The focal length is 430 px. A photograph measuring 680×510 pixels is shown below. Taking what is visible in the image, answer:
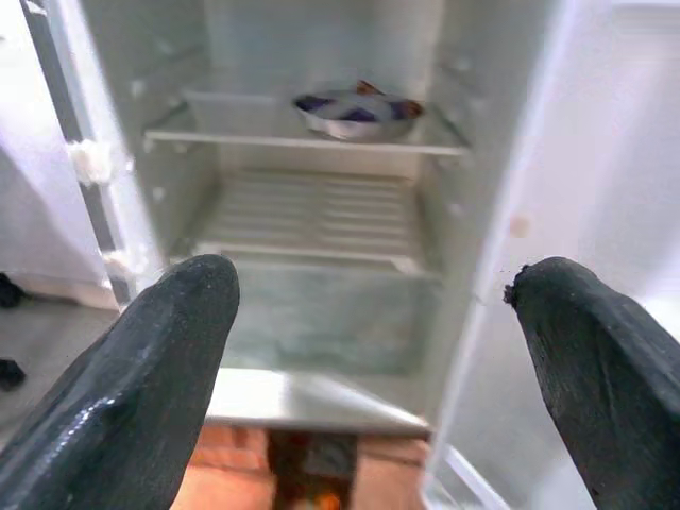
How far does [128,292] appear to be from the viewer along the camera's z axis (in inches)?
19.45

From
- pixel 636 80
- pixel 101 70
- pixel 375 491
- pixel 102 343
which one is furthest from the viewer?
pixel 375 491

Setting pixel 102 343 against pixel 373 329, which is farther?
pixel 373 329

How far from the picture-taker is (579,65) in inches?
9.21

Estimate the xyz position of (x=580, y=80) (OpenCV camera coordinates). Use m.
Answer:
(0.137, -0.096, 0.238)

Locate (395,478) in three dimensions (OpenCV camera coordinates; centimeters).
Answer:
(8.2, 33.2, 61.5)

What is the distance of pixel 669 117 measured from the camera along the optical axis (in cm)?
25.2

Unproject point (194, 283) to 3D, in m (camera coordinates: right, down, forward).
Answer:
(-0.027, 0.006, 0.080)

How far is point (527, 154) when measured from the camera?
267mm

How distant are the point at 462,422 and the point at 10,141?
101.4cm

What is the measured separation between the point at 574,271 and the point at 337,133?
0.400 m

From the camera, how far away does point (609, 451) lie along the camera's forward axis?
0.068 meters

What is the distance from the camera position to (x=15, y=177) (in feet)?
3.039

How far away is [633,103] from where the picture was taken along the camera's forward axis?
24.7 cm

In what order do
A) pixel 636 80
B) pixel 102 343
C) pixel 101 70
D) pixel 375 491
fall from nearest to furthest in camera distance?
pixel 102 343 < pixel 636 80 < pixel 101 70 < pixel 375 491

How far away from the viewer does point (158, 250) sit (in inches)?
20.92

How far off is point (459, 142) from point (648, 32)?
289 millimetres

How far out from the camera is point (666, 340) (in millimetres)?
65

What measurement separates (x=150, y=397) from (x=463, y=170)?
1.635ft

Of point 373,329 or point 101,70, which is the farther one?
point 373,329

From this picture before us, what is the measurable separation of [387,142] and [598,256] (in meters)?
0.245

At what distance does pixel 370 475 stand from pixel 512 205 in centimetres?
49.7

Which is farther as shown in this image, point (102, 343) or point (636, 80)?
point (636, 80)
